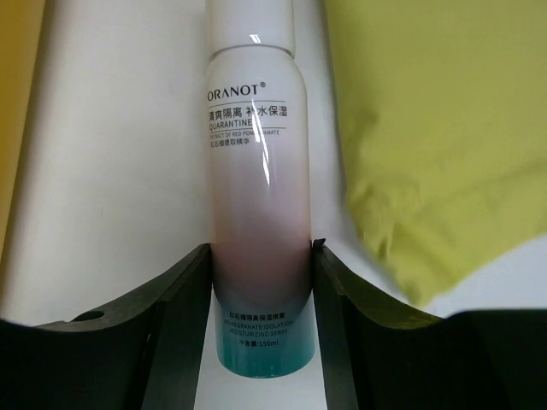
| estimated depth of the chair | Chair not visible. |
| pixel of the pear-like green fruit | No pear-like green fruit in this image. |
| pixel of the spray | x=256, y=196 |
